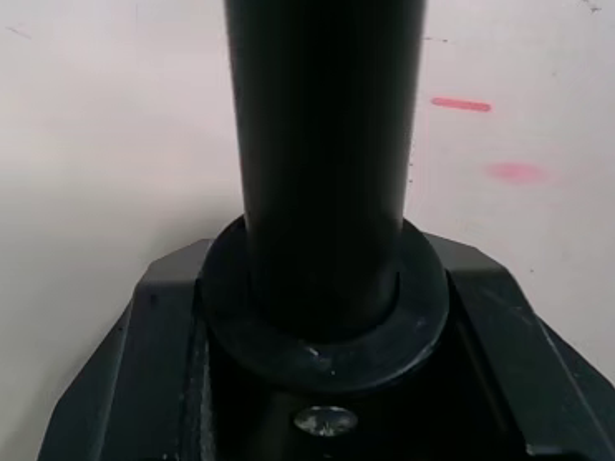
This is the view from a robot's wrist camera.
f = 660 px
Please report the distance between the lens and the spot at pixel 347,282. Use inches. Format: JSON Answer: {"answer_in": 2.5}
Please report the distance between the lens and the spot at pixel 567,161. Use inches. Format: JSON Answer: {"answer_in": 5.0}
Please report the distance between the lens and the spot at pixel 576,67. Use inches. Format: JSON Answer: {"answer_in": 5.7}
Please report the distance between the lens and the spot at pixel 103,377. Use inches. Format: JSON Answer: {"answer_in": 2.5}
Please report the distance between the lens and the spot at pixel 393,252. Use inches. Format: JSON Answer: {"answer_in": 2.6}
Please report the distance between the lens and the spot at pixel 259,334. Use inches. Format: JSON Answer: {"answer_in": 2.7}
